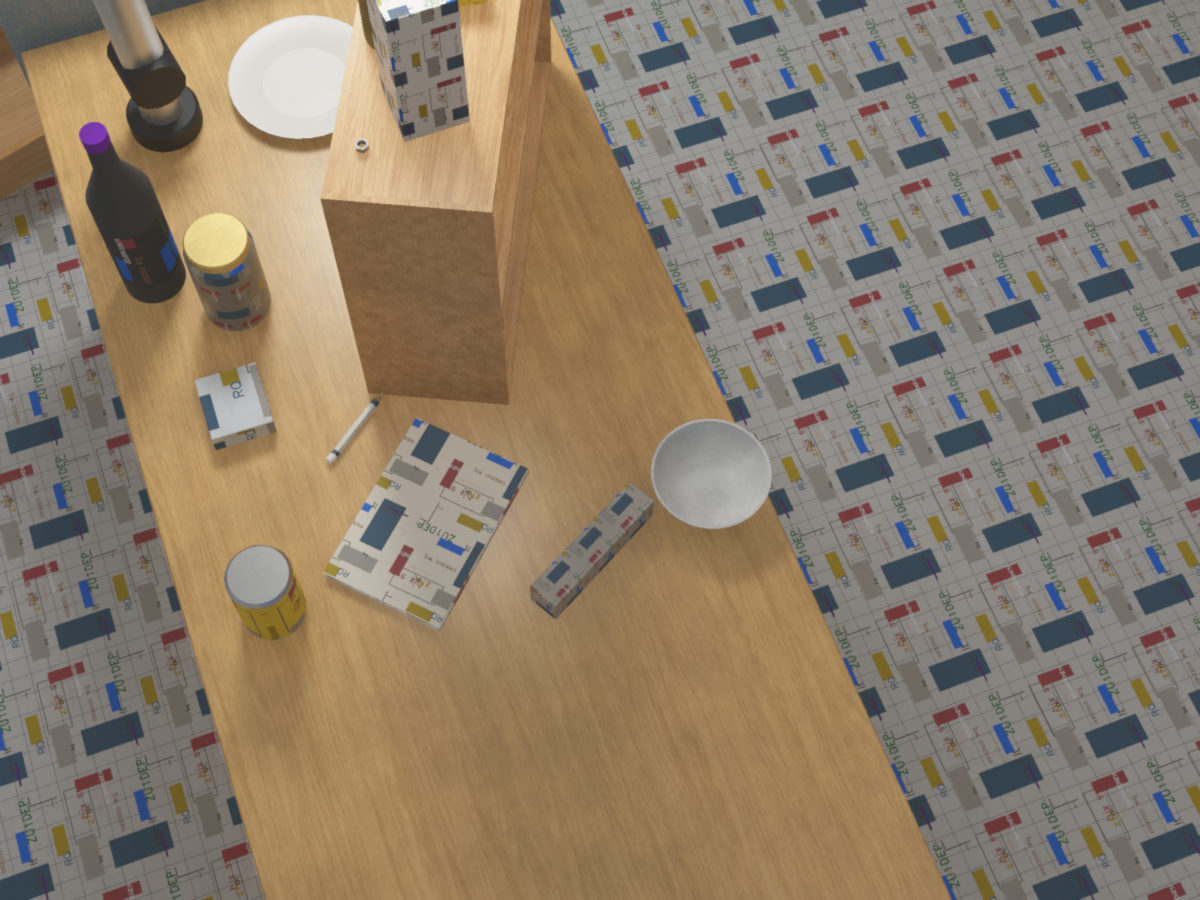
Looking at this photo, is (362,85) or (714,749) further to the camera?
(714,749)

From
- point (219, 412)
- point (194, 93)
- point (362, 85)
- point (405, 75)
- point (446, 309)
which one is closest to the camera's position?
point (405, 75)

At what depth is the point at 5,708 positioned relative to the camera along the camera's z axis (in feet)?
8.577

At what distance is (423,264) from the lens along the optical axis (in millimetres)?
1785

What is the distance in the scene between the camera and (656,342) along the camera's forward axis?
210.2 cm

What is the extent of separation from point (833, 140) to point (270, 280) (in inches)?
50.93

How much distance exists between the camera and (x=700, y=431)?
6.613 feet

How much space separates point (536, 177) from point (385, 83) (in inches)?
20.31

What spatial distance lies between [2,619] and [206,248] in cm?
97.6

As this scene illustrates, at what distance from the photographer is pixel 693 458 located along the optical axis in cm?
202.8

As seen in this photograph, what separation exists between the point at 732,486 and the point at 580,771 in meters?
0.381

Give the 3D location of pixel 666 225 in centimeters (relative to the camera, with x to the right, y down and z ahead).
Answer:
(11.5, -39.0, 299.2)

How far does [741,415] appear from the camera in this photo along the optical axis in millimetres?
2837

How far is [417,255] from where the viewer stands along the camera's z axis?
1.770 meters

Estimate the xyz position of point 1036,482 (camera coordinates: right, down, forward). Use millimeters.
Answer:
(706, 53, 2790)

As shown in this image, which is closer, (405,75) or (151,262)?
(405,75)

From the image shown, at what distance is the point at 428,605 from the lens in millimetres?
1942
